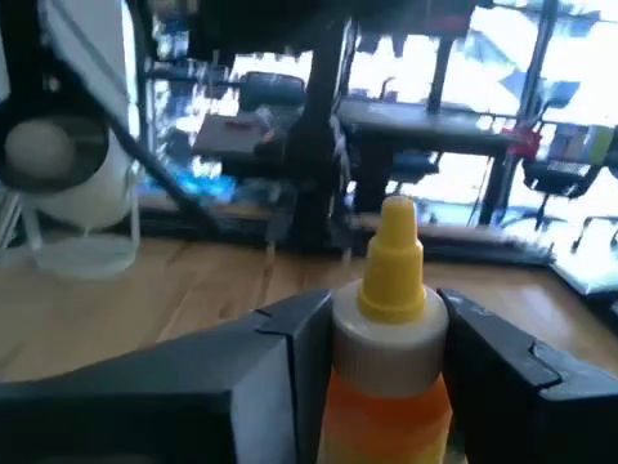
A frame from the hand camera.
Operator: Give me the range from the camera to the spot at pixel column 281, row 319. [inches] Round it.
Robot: 3
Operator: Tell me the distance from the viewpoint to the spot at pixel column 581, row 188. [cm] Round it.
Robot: 274
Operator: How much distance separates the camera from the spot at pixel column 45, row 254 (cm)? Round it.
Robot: 52
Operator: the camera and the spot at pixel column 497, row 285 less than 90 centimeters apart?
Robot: yes
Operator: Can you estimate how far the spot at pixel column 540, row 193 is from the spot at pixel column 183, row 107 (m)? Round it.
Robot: 2.74
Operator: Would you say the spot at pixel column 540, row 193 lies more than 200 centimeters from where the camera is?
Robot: yes
